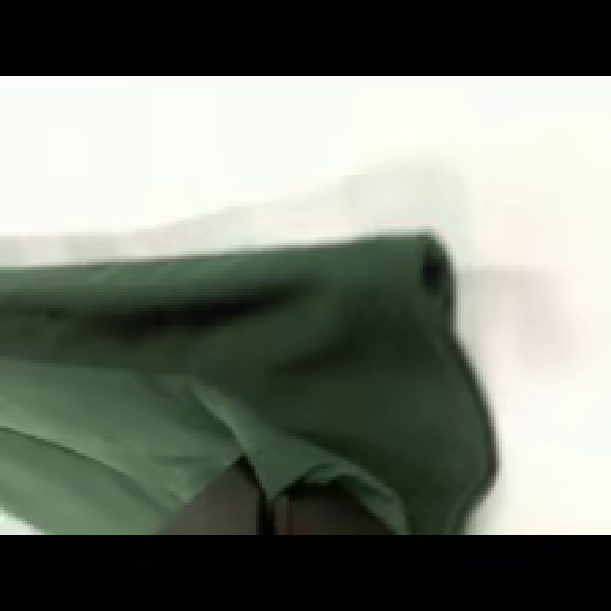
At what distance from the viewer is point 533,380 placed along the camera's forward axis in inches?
6.96

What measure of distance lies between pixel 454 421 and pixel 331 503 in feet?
0.204

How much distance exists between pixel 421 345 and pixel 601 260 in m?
0.053

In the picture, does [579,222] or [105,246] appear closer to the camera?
[579,222]

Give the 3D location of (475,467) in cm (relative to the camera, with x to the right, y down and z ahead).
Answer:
(6.5, 3.9, 19.2)

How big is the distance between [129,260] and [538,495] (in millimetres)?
188

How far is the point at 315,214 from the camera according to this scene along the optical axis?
0.211 m

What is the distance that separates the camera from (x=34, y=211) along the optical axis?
0.319m

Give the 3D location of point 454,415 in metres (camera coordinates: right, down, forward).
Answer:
(0.057, 0.023, 0.190)

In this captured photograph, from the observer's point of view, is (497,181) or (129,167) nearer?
(497,181)

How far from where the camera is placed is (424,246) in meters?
0.187

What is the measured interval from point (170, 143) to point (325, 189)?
78 millimetres

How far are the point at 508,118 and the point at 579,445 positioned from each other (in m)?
0.091

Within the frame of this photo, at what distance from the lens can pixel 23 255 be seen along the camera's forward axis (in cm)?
33.4

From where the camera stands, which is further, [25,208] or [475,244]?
[25,208]

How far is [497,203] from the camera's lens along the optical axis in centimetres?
17.2

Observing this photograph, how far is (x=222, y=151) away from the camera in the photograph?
23.3cm

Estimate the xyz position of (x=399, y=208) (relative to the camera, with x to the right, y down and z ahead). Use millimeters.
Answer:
(41, -40, 191)

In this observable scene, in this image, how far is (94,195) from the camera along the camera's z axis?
285 millimetres

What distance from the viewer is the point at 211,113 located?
0.230 metres

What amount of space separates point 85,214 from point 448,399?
0.189 m
